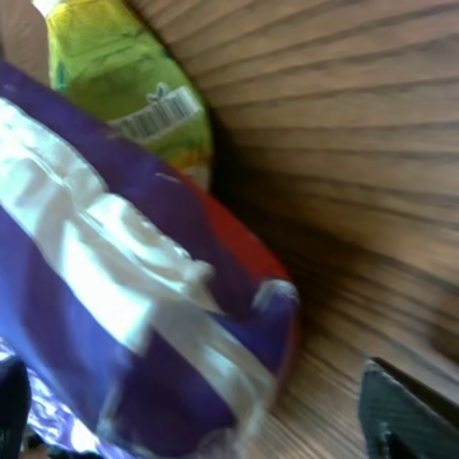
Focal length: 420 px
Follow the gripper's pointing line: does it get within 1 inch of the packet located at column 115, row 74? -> no
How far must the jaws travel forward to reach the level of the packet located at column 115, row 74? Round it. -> 0.10 meters from the fingertips.
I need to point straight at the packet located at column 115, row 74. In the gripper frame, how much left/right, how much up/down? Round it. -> It's 0.03 meters left and 0.06 meters up in the gripper's frame.
